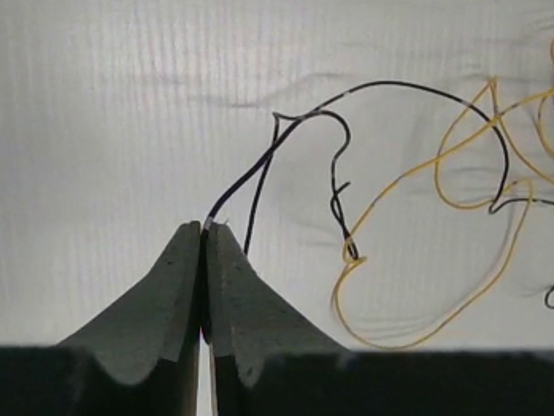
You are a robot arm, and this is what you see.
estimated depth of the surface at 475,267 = 33.4 centimetres.
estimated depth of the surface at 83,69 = 23.4 centimetres.
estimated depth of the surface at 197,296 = 9.7 centimetres.
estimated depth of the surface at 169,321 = 8.4 centimetres.
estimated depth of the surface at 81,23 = 22.9 centimetres.
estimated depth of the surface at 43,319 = 25.5 centimetres.
